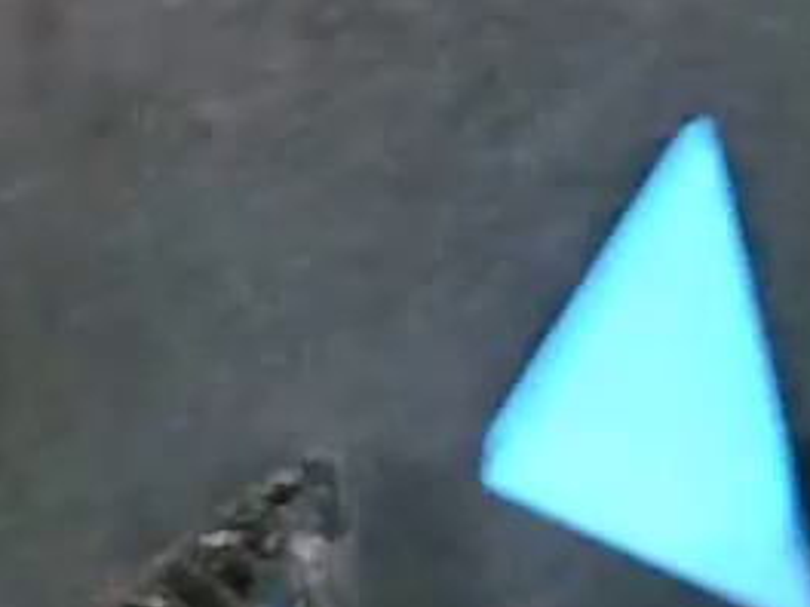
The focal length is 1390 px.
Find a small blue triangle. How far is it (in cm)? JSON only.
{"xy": [642, 427], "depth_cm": 11.9}
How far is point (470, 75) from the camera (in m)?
0.116
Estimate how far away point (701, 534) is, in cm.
12.3
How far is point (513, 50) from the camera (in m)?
0.115
